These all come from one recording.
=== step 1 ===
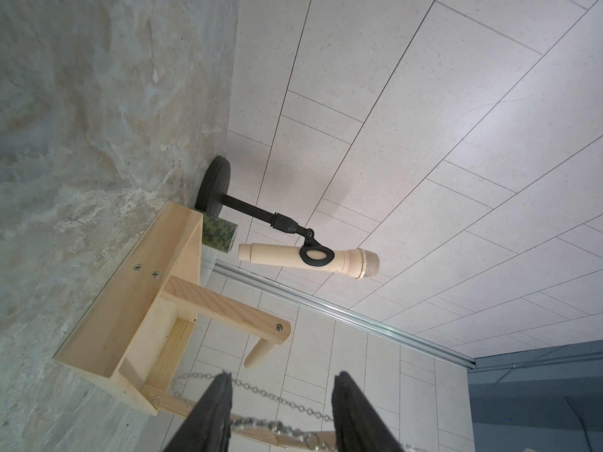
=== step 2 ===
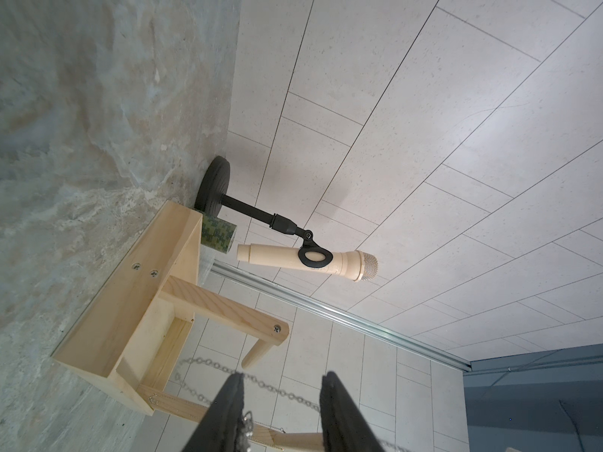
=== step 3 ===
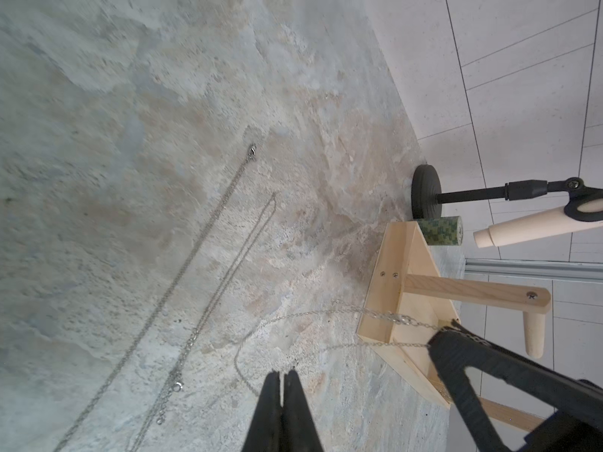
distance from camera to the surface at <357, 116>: 30 cm
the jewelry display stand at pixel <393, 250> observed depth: 32 cm
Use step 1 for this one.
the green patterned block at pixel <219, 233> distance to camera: 31 cm
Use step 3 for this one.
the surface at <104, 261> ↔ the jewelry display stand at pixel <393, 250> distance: 29 cm
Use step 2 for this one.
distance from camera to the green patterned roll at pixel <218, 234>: 31 cm
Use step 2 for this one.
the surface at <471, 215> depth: 47 cm
